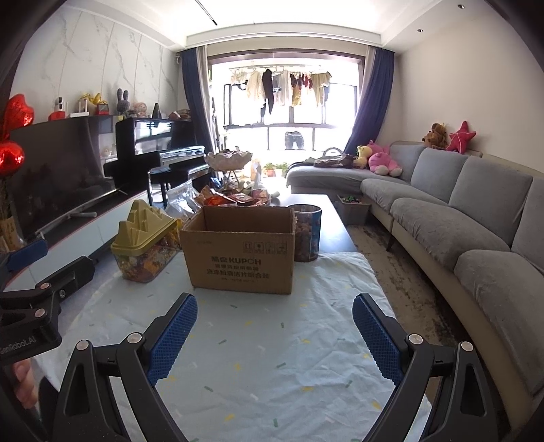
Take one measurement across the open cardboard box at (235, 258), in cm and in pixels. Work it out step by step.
Actual size ≈ 20.5 cm
Edge pixels: (234, 291), (239, 206)
Apparent size = sqrt((239 - 234)^2 + (291 - 206)^2) = 85 px
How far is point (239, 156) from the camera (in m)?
0.700
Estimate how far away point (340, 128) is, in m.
3.499
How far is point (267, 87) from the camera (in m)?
2.752
